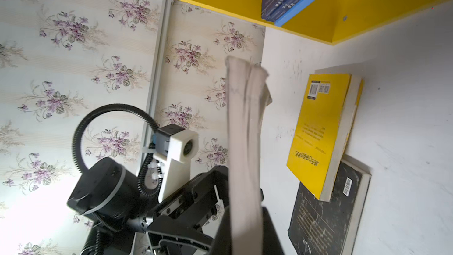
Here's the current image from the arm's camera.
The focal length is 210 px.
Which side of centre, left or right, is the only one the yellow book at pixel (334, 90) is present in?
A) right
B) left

A

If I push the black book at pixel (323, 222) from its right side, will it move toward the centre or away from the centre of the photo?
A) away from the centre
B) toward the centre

B

